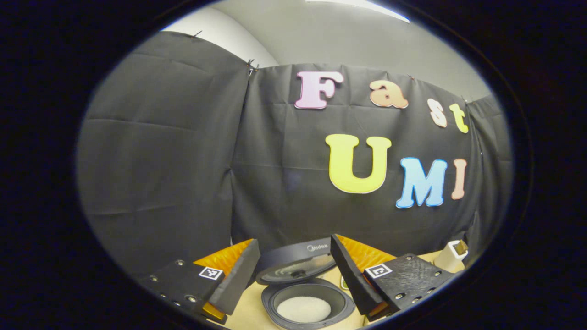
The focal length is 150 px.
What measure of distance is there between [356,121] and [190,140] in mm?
866

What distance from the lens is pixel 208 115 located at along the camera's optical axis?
0.648 metres

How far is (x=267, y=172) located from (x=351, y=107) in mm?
631

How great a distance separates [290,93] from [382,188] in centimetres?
82.2

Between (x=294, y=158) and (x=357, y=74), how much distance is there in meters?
0.737

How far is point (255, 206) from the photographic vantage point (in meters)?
0.814

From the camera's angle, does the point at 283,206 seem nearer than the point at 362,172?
No

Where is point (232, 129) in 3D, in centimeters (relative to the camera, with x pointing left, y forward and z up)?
(37.3, 81.3, 27.5)

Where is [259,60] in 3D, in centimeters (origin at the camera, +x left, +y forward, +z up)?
(41.4, 127.7, 151.1)

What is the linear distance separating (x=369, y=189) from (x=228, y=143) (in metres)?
0.836

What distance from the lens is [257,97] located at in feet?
2.750

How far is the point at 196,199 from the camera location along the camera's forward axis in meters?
0.601

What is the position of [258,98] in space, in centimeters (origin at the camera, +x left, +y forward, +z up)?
(23.1, 83.8, 52.6)

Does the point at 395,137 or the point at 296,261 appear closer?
the point at 296,261

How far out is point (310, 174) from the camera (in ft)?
2.490

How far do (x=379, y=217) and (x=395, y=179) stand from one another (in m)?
0.250

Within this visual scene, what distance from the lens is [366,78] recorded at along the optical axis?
2.171 feet

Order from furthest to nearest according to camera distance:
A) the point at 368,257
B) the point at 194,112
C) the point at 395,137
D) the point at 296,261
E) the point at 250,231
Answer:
the point at 250,231
the point at 395,137
the point at 194,112
the point at 296,261
the point at 368,257

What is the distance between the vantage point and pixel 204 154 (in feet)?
2.143

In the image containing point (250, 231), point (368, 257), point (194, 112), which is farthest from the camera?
point (250, 231)

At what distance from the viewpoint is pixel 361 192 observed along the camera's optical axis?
0.688m

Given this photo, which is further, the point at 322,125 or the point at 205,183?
the point at 322,125

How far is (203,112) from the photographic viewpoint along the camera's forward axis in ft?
2.032
